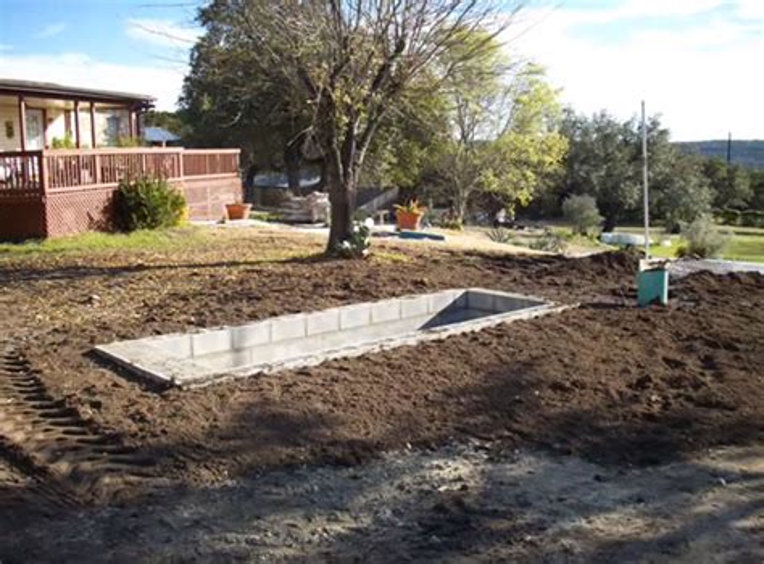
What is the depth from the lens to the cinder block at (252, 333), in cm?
715.6
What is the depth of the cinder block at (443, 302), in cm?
897.7
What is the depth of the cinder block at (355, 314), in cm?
810.2
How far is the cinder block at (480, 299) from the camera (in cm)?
905.5
